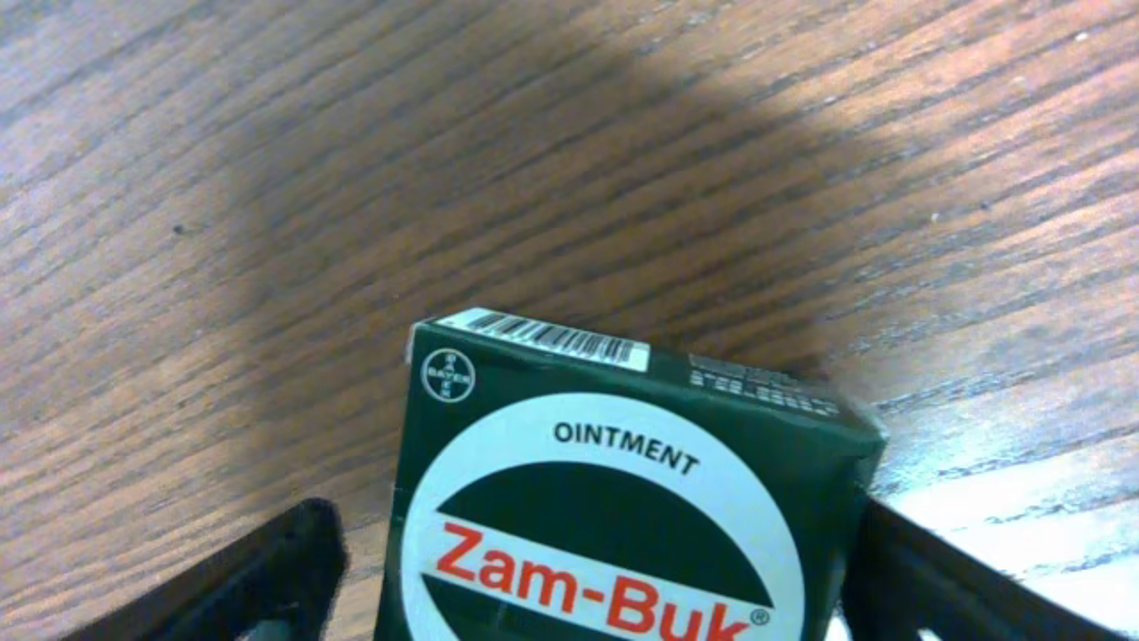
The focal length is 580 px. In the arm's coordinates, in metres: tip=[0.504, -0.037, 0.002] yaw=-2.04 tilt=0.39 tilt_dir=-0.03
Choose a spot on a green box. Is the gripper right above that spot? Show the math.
Green box: at (634, 478)
Going straight down, the gripper lands at: (568, 526)
Error right in the picture ≈ 0.012 m
Error up in the picture ≈ 0.017 m
Picture right, in the arm's axes = (cos(yaw), sin(yaw)) = (cos(-2.04), sin(-2.04)) = (-0.452, -0.892)
Picture up, in the arm's axes = (-sin(yaw), cos(yaw)) = (0.892, -0.452)
Move = error right · picture right + error up · picture up = 0.012 · (-0.452, -0.892) + 0.017 · (0.892, -0.452) = (0.010, -0.018) m
Target = tip + move = (0.504, -0.037) + (0.010, -0.018) = (0.514, -0.055) m
Distance to move = √(0.010² + (-0.018)²) = 0.021 m
Lined up (within 0.02 m)? 0.021 ≥ 0.02, so no
